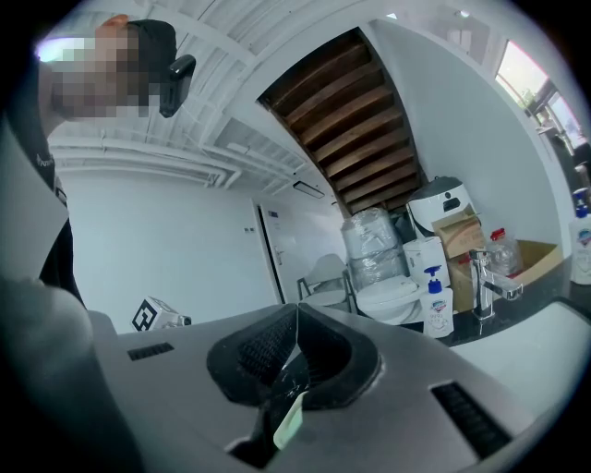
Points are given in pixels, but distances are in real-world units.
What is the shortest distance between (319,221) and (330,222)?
71.8cm

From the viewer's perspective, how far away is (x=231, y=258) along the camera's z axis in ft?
6.09

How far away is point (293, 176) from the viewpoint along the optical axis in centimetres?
265.3

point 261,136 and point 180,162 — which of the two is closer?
point 180,162

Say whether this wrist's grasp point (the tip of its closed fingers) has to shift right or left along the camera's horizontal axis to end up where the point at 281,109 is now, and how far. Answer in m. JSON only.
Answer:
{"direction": "left", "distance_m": 0.148}

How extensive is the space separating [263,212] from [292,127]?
1.51 m

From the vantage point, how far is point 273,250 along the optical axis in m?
2.40

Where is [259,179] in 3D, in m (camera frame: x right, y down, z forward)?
(-0.708, -1.131, 2.646)

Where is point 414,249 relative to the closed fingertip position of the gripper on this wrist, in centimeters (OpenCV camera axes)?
(81.1, 4.0, 67.2)

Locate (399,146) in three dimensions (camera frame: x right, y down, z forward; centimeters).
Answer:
(134.5, -116.1, 137.5)

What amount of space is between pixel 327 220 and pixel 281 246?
250.5 cm

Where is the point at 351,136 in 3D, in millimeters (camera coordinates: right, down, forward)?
(652, -1163, 1362)

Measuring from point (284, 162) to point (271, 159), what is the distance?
1.907 ft

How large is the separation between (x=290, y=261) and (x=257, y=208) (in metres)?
1.19

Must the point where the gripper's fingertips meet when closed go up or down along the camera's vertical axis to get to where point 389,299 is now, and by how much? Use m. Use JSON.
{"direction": "down", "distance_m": 0.356}

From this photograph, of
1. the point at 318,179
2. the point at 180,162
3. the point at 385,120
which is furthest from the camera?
the point at 318,179

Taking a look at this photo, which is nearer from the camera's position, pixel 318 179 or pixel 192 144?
pixel 192 144

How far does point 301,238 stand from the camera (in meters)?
3.15

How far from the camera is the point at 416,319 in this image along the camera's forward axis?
2.341 ft

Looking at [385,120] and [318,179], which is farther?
[318,179]

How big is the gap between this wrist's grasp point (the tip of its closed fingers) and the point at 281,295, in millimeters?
2385

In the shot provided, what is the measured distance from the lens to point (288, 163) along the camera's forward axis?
2.52 meters

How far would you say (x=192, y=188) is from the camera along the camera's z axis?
168.1cm

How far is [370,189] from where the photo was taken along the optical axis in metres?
1.90

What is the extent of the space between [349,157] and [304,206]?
7.218 ft

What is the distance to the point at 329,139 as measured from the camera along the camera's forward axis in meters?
1.50

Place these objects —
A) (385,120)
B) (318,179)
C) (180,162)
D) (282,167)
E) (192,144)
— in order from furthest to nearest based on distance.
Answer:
(318,179), (282,167), (192,144), (180,162), (385,120)
